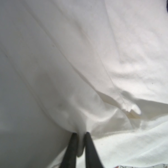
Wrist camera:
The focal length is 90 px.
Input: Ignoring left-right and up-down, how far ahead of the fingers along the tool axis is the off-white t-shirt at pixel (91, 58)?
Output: Roughly 36 millimetres.
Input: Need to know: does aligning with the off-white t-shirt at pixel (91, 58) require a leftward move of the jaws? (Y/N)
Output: N
